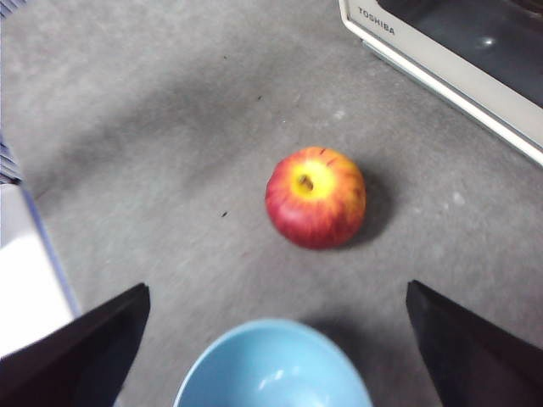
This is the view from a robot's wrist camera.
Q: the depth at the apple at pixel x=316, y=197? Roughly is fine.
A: Around 0.26 m
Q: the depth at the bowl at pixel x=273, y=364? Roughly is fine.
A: Around 0.26 m
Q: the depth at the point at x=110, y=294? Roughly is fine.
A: Around 0.34 m
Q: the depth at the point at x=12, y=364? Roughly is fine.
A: Around 0.08 m
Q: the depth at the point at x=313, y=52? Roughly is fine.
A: Around 0.38 m
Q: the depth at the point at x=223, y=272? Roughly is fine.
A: Around 0.32 m
